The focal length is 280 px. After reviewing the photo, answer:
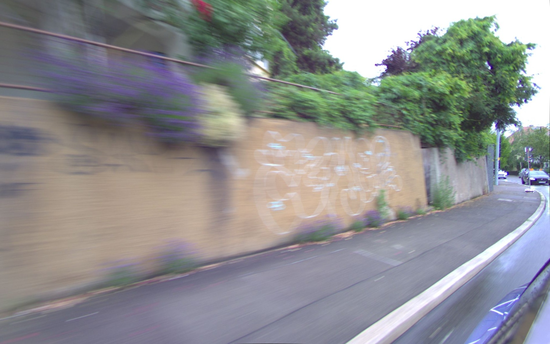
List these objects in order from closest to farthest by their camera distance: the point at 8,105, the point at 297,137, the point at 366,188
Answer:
the point at 8,105 < the point at 297,137 < the point at 366,188

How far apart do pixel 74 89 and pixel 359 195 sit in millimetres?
5570

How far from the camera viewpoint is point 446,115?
943cm

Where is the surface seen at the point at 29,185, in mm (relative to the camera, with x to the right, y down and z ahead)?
(-2362, 158, 2773)

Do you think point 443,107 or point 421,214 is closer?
point 421,214

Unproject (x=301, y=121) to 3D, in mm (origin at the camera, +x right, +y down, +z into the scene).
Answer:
(569, -868, 5386)

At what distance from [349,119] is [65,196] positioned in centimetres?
553

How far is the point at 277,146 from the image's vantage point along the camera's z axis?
4.97 metres

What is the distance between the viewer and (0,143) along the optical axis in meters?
2.65

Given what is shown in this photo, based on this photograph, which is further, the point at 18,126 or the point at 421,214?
the point at 421,214

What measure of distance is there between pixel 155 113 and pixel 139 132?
347 millimetres

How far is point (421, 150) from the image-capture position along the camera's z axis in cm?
902

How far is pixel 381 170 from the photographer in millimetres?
7273

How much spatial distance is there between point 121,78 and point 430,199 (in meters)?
9.20

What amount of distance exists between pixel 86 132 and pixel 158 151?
0.79m

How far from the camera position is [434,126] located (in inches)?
381

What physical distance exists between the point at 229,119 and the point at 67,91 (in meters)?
1.86

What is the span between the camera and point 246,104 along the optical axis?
423 cm

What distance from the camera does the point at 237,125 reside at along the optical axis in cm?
410

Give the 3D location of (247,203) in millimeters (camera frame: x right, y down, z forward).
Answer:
(-372, 522, 4435)

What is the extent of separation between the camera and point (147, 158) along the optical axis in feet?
11.6

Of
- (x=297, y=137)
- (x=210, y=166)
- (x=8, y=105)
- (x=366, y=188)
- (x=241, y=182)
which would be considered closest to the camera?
(x=8, y=105)

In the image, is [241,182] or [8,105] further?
[241,182]
